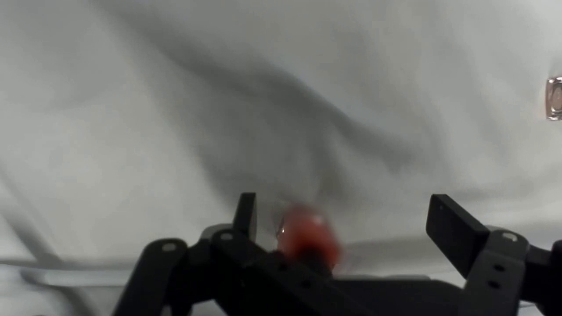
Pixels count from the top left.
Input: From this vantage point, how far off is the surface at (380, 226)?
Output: About 0.21 metres from the camera.
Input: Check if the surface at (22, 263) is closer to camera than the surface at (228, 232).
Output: no
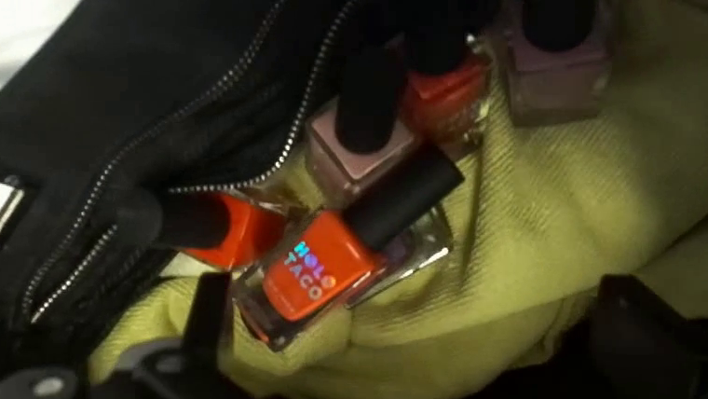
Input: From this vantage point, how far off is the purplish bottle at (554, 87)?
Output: About 0.20 metres from the camera.
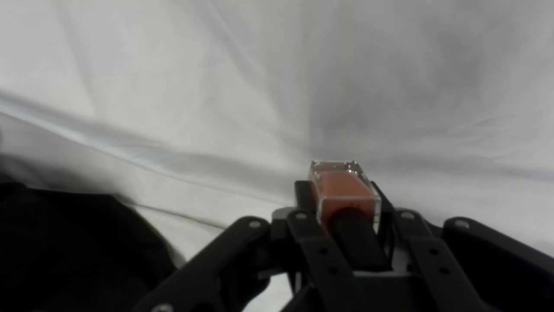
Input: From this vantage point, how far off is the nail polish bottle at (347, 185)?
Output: About 0.14 metres from the camera.
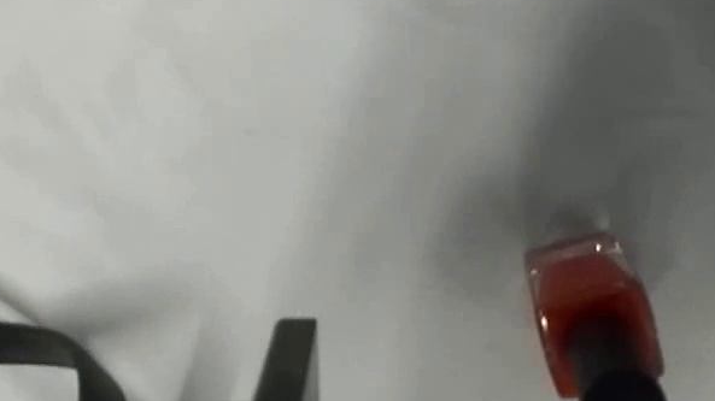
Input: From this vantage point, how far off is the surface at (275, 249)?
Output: About 0.26 metres from the camera.
